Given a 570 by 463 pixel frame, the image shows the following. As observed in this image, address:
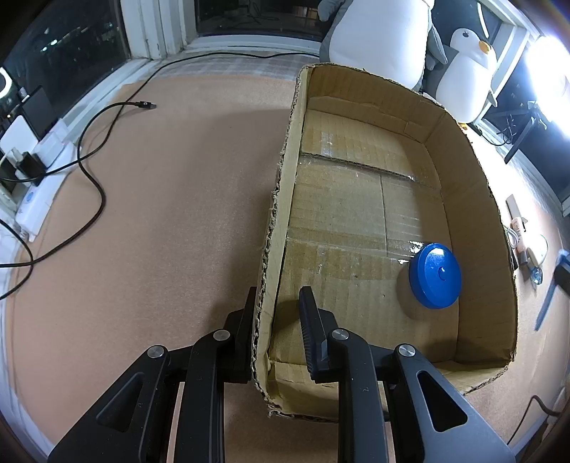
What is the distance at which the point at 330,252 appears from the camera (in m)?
0.145

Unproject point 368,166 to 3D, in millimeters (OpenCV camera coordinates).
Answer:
(80, -64, 182)

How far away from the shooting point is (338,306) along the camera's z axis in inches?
5.12

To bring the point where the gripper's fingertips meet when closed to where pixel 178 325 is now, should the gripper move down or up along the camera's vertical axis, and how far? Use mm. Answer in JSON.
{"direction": "down", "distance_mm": 22}

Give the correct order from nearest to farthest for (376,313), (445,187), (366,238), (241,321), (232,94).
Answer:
(241,321) < (376,313) < (366,238) < (445,187) < (232,94)

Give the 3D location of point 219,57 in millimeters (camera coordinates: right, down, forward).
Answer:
(-115, -335, 295)

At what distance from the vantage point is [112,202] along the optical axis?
0.153m

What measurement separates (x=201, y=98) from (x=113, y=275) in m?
0.226

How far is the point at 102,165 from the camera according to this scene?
170 mm

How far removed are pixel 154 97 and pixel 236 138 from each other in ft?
0.566

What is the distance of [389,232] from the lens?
0.514ft

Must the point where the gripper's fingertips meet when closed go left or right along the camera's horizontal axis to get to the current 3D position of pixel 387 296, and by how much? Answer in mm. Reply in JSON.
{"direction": "right", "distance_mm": 73}

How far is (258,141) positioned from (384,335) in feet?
0.630

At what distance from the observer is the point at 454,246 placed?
6.13 inches

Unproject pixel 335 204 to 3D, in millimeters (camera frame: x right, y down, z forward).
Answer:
(41, -25, 163)

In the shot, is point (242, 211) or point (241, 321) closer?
point (241, 321)

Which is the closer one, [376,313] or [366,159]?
[376,313]

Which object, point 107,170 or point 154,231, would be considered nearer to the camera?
point 154,231

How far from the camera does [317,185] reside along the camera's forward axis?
169 mm

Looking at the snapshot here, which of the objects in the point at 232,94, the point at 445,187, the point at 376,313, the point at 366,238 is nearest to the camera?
the point at 376,313

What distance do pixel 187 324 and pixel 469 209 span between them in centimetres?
24.3

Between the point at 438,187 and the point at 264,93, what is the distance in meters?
0.231

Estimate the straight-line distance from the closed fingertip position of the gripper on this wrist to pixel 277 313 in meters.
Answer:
0.012

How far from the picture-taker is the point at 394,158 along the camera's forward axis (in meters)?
0.192

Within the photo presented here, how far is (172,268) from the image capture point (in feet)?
0.451

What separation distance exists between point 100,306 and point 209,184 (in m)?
0.133

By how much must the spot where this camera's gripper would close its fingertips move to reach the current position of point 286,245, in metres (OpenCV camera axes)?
(0.004, -0.029, 0.013)
